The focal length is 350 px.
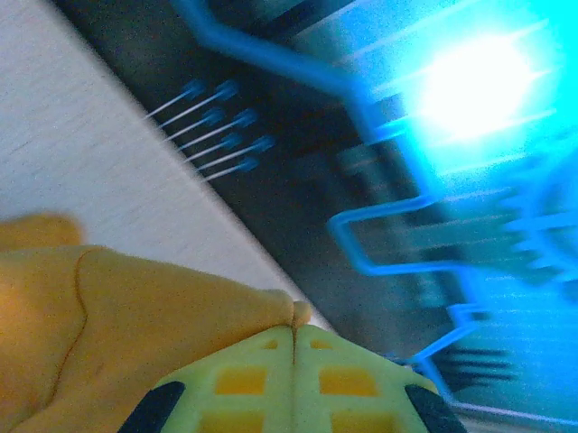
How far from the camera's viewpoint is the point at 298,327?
87 mm

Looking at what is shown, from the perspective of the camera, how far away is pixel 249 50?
13.44 inches

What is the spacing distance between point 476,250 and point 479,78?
22.1 centimetres

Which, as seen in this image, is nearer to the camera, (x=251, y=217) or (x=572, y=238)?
(x=572, y=238)

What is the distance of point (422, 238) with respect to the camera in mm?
446

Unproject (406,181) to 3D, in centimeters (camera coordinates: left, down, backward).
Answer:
(-13.2, -3.8, -39.3)

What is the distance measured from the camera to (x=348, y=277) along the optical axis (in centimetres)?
55.8

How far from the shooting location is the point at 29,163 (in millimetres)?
331

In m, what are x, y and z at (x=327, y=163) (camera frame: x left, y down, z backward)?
(-0.045, -0.061, -0.410)

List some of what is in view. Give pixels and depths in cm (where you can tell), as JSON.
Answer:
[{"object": "t-shirt", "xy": [117, 334]}, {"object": "blue wall", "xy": [433, 180], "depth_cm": 38.0}]

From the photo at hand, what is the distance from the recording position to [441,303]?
0.53 meters

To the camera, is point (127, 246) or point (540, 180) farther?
point (127, 246)

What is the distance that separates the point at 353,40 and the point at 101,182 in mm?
297

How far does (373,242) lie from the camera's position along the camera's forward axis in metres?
0.48

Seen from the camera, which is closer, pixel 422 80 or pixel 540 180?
pixel 422 80

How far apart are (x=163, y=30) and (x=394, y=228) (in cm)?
34.8

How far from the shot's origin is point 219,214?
20.14 inches

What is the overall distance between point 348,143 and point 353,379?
0.33m
